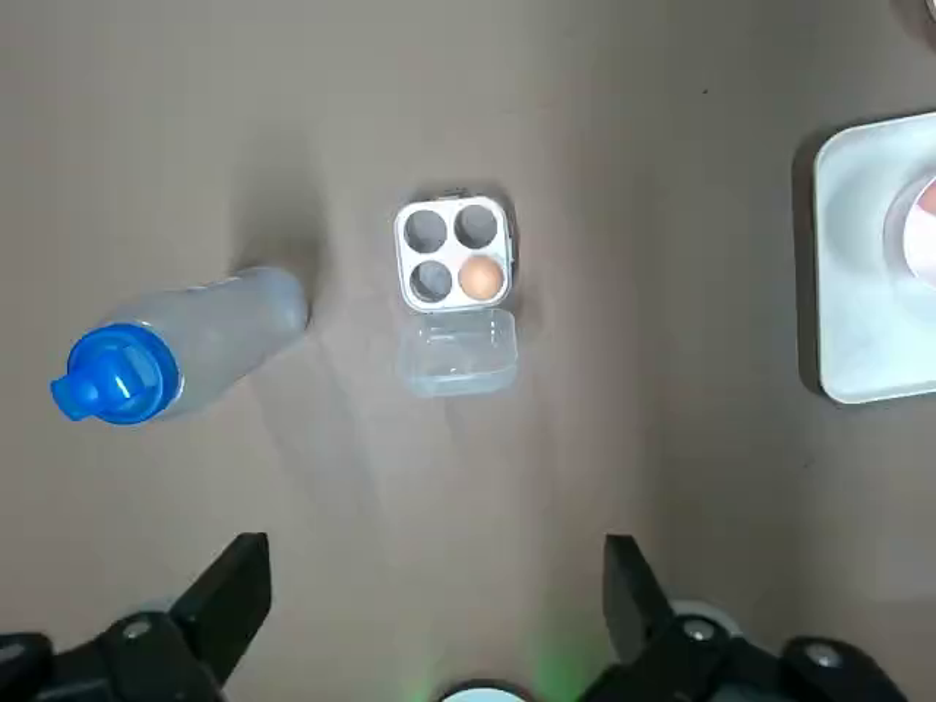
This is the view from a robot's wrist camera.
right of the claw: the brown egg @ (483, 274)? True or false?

True

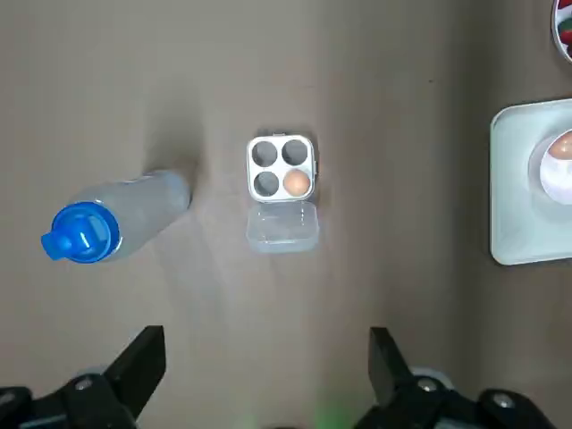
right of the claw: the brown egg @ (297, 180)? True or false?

True

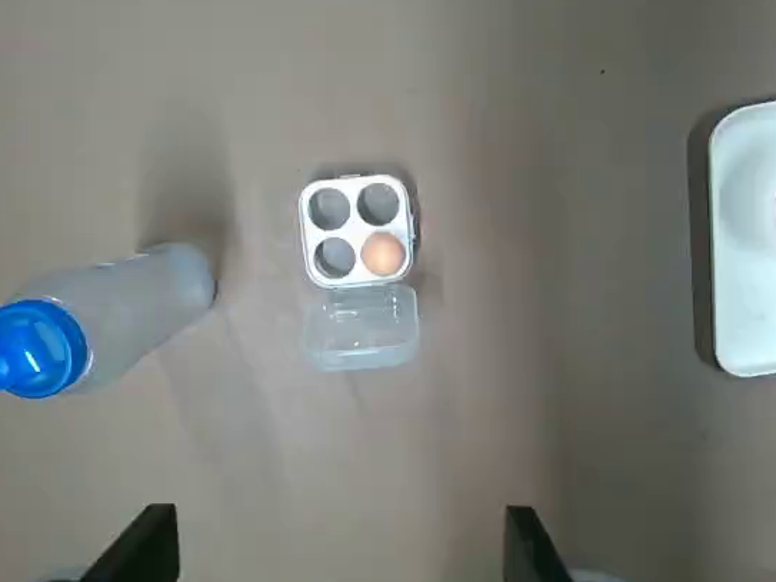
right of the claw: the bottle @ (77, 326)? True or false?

False

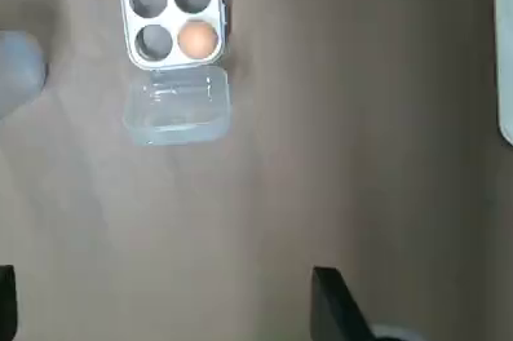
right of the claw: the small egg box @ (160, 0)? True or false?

False

